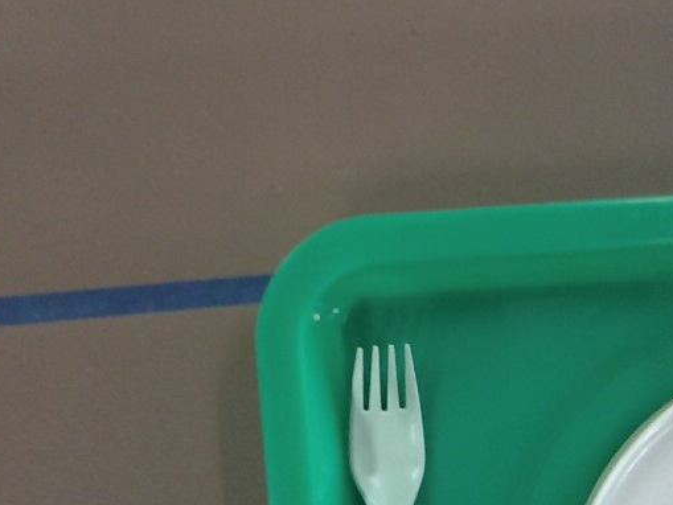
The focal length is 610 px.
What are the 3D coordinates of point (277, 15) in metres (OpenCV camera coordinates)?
(-0.020, -0.081, 0.215)

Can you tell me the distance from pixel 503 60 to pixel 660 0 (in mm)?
59

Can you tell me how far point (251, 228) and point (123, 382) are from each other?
0.227 ft

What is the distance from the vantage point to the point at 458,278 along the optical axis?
0.198 meters

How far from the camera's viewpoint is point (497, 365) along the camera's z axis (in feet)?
0.682

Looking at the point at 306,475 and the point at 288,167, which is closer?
the point at 306,475

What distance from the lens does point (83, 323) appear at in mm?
214

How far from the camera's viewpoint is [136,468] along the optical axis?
0.695 ft

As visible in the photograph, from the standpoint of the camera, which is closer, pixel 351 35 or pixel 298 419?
pixel 298 419

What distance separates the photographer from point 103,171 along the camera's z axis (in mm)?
216

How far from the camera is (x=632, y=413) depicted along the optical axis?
20.6cm

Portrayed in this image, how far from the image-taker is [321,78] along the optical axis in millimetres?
214

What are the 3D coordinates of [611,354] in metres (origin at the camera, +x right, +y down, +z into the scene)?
(0.095, 0.035, 0.207)

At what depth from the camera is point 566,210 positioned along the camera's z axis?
178mm

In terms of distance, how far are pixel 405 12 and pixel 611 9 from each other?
7.2 cm

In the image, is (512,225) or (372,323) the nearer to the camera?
(512,225)

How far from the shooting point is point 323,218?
0.697 feet

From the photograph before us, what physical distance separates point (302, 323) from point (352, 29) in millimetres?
104

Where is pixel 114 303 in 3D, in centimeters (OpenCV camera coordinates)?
(-7.6, 1.8, 21.4)

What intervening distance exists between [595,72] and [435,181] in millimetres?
67

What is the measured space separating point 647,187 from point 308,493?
153 millimetres
